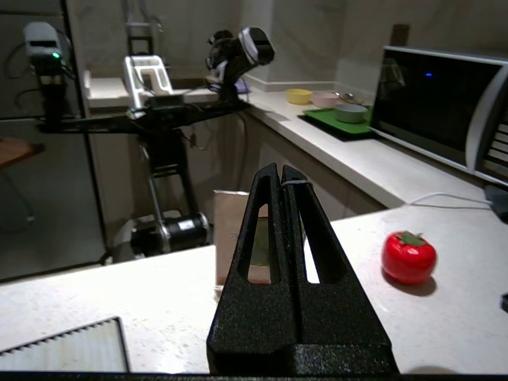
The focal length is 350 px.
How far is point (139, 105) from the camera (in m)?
1.28
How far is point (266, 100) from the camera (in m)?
1.56
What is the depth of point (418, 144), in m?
0.96
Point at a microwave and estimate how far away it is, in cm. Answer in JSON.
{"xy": [486, 111], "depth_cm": 76.2}
